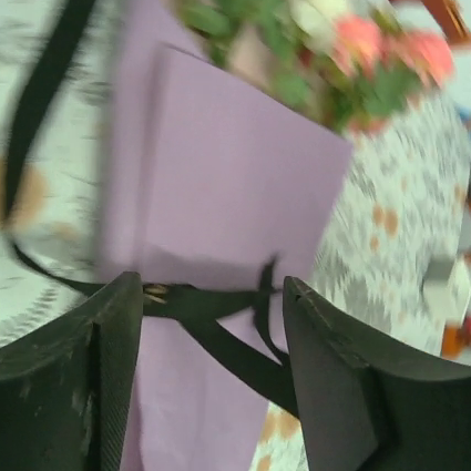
Q1. If the picture were mirrored horizontally, on which side of the ribbon at [212, 305] would the blooms at [328, 28] show up, left or right? Format: JSON
A1. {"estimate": "left"}

Q2. In the camera's view, which way would the ribbon at [212, 305] need to slide to line up with the blooms at [328, 28]: right or left? Format: JSON
A2. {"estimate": "right"}

Q3. If y grows downward from the top of the photo, does the ribbon at [212, 305] have a bigger y than the blooms at [328, 28]? Format: JSON
A3. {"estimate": "yes"}

